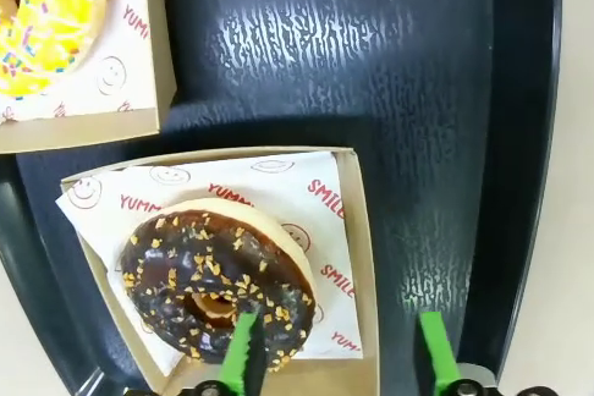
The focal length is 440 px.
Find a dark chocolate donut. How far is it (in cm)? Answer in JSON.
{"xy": [216, 278], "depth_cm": 16.1}
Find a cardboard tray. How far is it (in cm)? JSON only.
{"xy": [353, 278], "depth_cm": 18.8}
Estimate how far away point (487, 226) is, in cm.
19.1
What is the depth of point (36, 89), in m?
0.157
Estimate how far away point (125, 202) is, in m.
0.175
